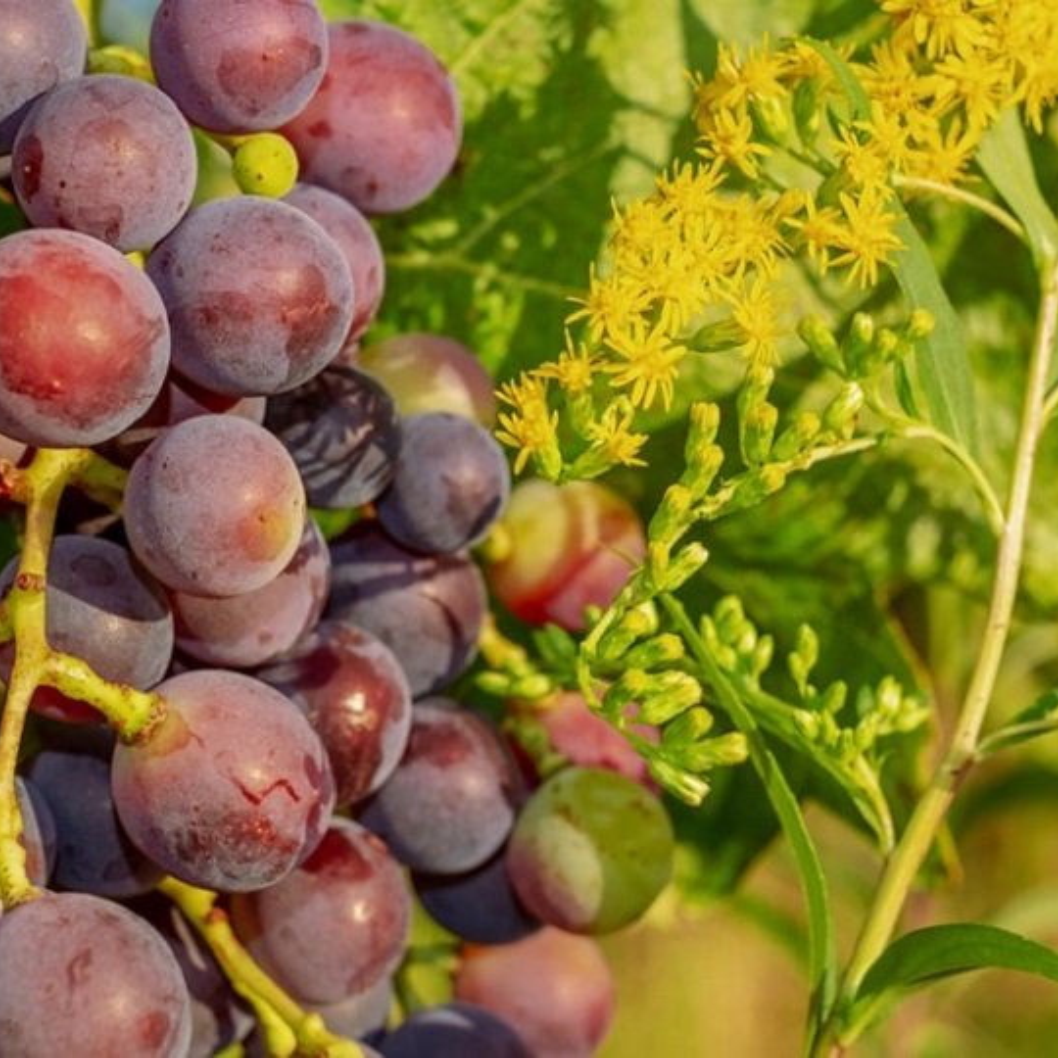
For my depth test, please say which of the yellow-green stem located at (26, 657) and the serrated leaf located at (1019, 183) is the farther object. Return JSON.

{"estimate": "serrated leaf"}

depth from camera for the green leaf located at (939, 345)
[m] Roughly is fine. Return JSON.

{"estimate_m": 0.23}

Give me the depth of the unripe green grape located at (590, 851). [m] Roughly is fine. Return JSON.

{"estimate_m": 0.24}

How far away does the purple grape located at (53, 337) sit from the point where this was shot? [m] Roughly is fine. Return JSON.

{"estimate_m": 0.20}

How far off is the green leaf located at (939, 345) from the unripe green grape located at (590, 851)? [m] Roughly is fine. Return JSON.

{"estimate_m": 0.05}

